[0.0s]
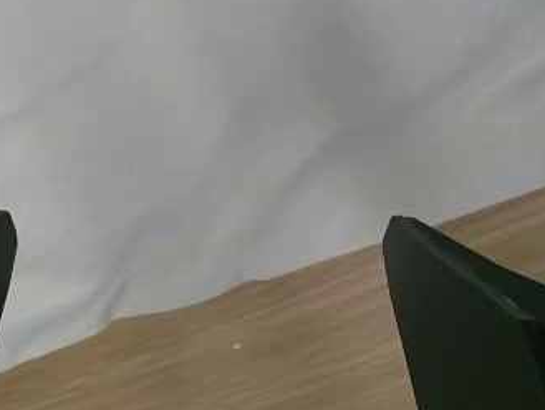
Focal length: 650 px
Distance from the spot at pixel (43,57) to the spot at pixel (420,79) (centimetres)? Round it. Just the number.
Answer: 18
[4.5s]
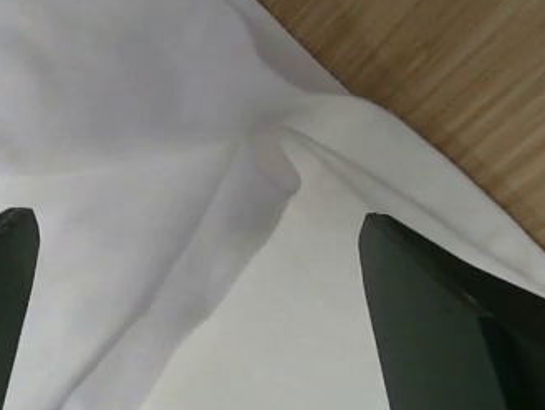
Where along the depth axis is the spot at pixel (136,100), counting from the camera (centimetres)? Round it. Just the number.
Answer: 19
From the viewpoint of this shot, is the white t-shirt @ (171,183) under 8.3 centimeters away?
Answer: No
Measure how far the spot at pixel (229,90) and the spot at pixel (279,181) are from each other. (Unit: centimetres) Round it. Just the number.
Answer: 3
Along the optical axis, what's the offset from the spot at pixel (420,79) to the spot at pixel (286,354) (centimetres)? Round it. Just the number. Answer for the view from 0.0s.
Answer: 4
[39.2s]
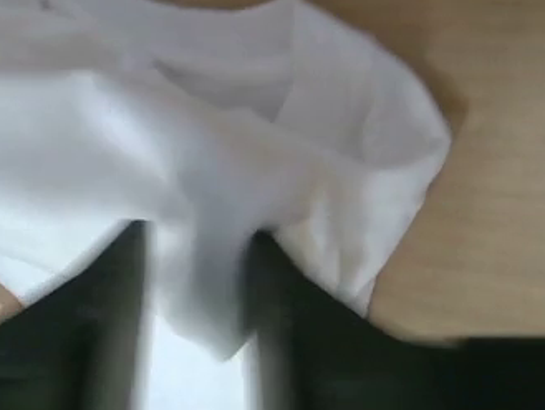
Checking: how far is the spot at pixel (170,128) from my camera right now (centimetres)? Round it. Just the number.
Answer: 16
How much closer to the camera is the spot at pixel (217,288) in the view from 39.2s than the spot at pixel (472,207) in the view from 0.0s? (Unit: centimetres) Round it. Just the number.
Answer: 13
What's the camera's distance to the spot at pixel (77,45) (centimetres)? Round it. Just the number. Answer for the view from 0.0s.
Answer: 30
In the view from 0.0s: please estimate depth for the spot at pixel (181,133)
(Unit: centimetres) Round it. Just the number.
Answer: 29
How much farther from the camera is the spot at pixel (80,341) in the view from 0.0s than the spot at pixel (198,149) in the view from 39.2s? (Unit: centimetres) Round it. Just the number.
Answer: 17
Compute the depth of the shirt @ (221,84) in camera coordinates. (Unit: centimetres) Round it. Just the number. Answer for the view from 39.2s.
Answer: 23
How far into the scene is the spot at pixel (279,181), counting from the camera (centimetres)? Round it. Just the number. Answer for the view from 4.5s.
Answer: 19
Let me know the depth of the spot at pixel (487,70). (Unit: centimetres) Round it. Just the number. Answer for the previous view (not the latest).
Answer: 16
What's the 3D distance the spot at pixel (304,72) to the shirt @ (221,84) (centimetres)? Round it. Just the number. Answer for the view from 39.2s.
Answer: 3
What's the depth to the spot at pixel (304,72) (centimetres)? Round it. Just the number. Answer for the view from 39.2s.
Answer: 22
